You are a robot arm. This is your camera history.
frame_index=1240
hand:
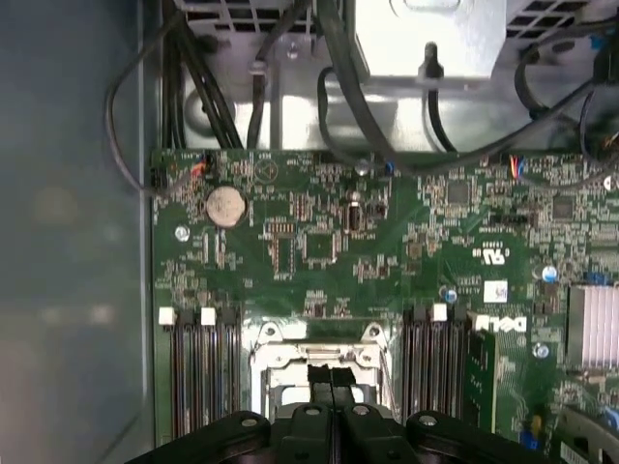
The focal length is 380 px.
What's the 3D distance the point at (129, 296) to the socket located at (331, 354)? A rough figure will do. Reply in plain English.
The distance of the point at (129, 296) from the socket located at (331, 354) is about 11 centimetres.

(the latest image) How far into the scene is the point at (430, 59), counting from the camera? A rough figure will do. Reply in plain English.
Along the camera's viewing axis, the point at (430, 59) is 12 centimetres out.

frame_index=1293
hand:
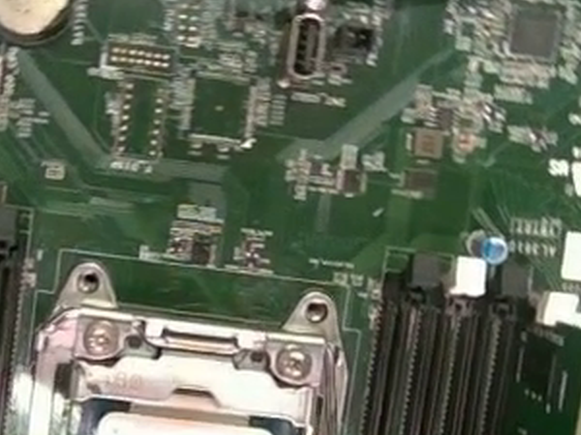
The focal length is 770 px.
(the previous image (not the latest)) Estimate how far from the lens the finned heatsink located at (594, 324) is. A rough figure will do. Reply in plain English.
The finned heatsink located at (594, 324) lies at roughly 20 centimetres from the camera.

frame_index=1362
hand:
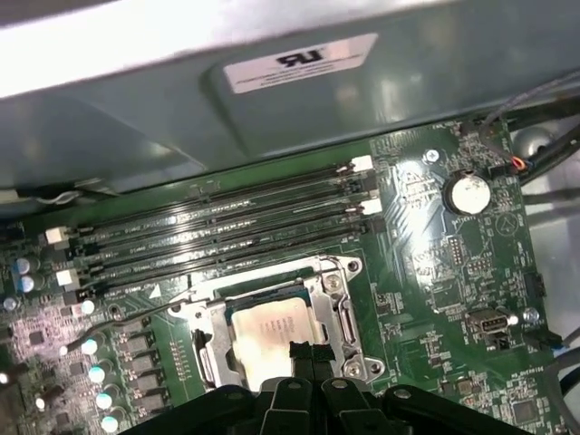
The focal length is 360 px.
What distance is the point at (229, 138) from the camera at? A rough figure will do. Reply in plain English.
The camera sees the point at (229, 138) at a depth of 13 centimetres.

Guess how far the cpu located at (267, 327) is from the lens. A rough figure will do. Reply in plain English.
In this image, the depth of the cpu located at (267, 327) is roughly 18 centimetres.

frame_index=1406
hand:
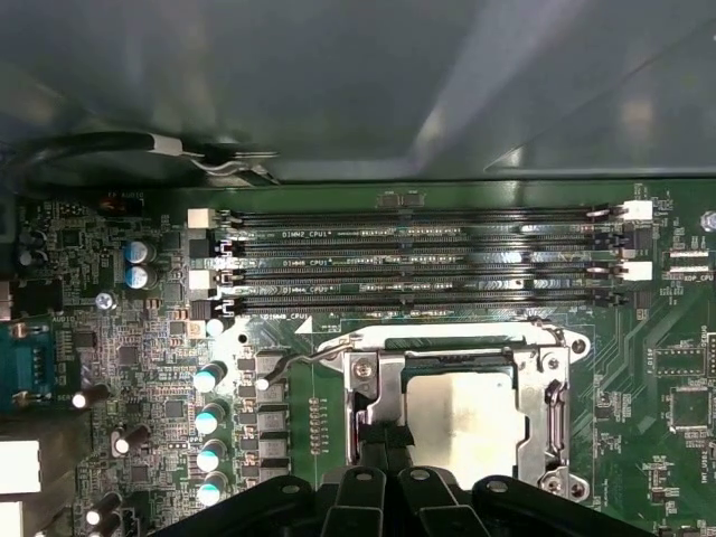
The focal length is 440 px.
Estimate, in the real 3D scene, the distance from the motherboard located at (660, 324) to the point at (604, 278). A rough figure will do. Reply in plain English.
The point at (604, 278) lies at a distance from the motherboard located at (660, 324) of about 3 centimetres.

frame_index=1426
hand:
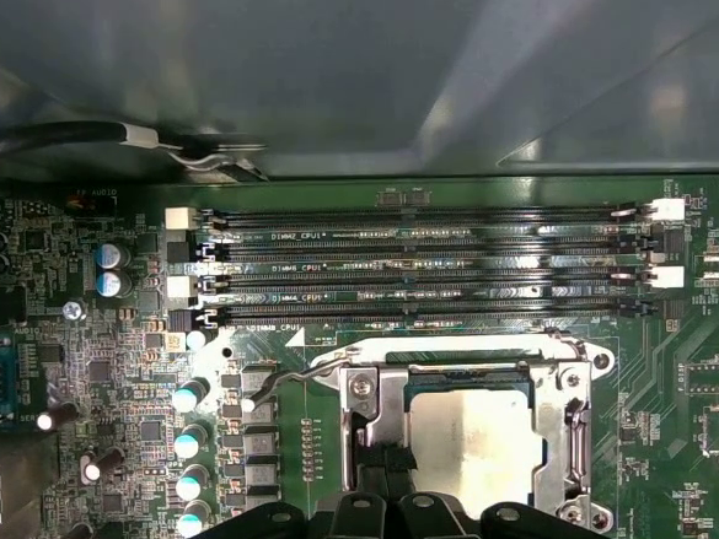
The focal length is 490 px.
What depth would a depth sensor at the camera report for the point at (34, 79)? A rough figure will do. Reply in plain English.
The point at (34, 79) appears at a camera distance of 9 centimetres.

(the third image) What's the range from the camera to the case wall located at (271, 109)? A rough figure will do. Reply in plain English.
The case wall located at (271, 109) sits 10 centimetres from the camera.

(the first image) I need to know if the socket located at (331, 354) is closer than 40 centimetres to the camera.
Yes

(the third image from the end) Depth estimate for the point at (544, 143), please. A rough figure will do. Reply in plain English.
The estimated depth of the point at (544, 143) from the camera is 20 centimetres.

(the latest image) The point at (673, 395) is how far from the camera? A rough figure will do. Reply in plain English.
The camera sees the point at (673, 395) at a depth of 17 centimetres.

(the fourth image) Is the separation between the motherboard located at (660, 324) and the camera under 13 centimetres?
No

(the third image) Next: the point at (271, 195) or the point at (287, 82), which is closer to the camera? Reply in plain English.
Comparing the point at (271, 195) and the point at (287, 82), the smaller distance from the camera belongs to the point at (287, 82).

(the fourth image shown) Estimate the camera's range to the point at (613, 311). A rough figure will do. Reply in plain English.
The point at (613, 311) appears at a camera distance of 17 centimetres.

